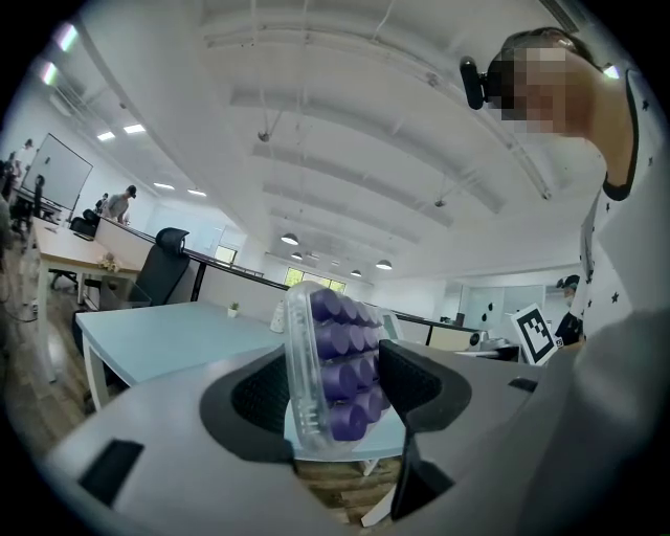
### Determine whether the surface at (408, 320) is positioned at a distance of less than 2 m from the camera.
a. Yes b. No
a

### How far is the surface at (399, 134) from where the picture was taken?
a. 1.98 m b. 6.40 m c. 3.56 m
a

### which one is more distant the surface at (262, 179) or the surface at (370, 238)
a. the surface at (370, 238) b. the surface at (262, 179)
a

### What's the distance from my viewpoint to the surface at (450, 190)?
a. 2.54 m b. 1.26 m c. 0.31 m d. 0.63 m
a

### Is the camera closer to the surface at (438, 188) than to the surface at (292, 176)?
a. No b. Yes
b

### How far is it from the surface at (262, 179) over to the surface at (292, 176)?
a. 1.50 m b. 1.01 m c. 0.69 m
b

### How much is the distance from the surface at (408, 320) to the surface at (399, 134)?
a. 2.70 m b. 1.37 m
a

